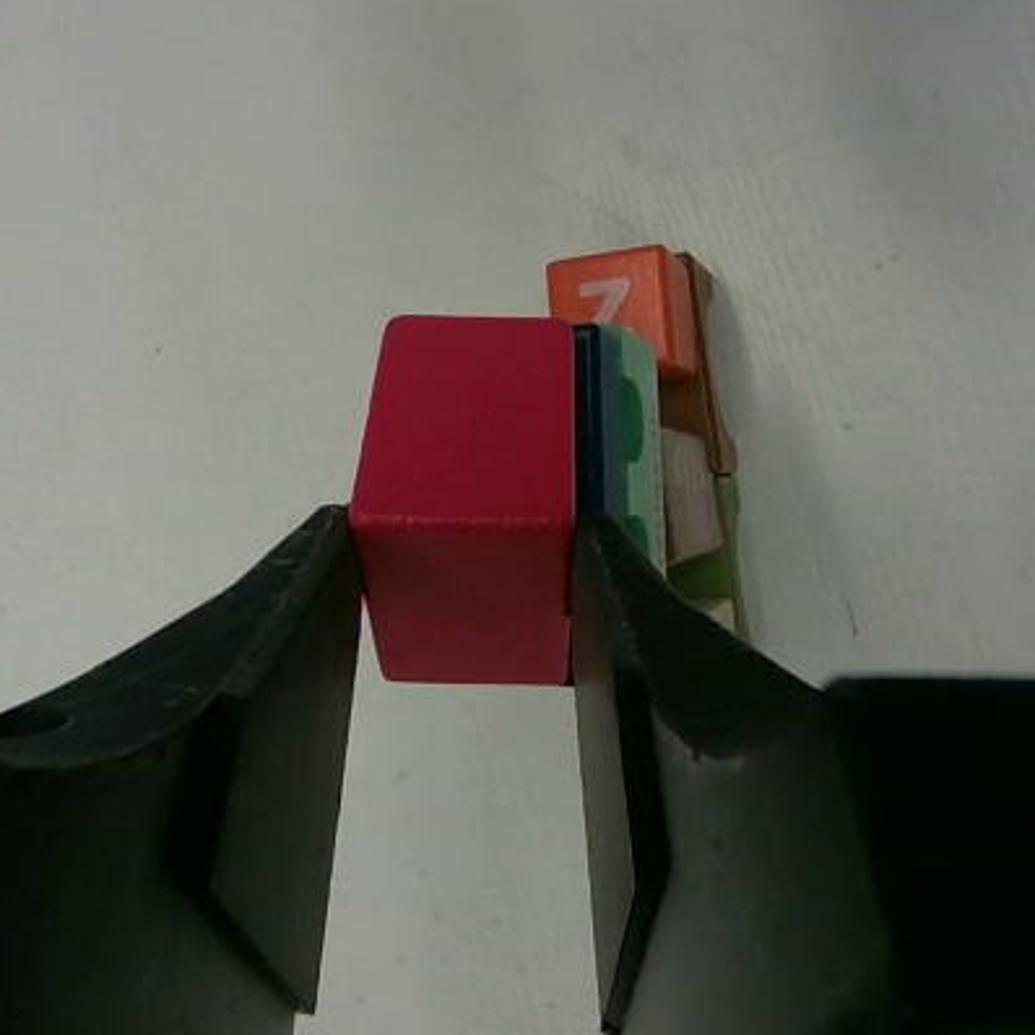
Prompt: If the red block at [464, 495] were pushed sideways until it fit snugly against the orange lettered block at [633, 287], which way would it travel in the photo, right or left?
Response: right

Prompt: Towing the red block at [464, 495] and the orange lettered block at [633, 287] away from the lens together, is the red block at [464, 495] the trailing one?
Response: yes

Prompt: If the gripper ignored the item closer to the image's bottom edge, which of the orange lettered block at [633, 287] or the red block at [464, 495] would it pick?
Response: the orange lettered block

